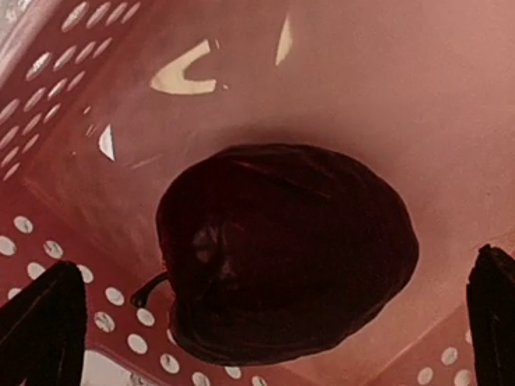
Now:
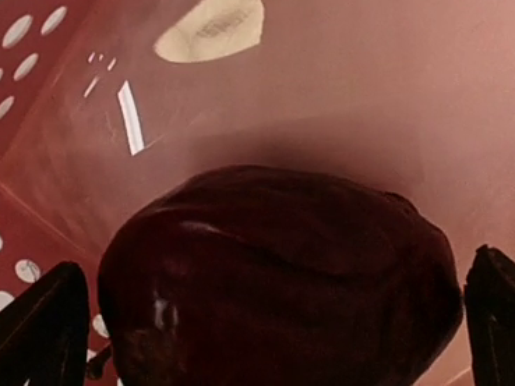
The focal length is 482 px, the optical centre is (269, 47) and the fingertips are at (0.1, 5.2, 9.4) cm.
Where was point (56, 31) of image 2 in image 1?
[100, 55]
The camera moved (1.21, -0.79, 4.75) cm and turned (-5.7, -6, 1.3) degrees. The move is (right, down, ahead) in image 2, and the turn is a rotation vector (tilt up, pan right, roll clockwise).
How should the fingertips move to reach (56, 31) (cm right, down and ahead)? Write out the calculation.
Same point in image 1: (100, 55)
Lens distortion: significant, but it mostly cancels in the depth
With the camera's turn undone = (100, 55) rotated by (5.7, 6, -1.3) degrees = (154, 11)
Shift in x = 154 - 56 = 98 px
Pixels from centre = 154 - 269 = -115 px
Depth = (focal length * move right - pixels from centre * move ahead) / shift = (482 * 1.21 - (-115) * 4.75) / 98 = (583.22 - (-546.25)) / 98 = 1129.47 / 98 = 11.5 cm
Right of the camera: about -5.4 cm
Down from the camera: about -0.4 cm
From the fingertips = (right, down, depth) - fingertips = (-5.4, -0.4, 11.5) - (0.1, 5.2, 9.4) = (-5.5, -5.6, 2.1) cm
Between the fingers? no
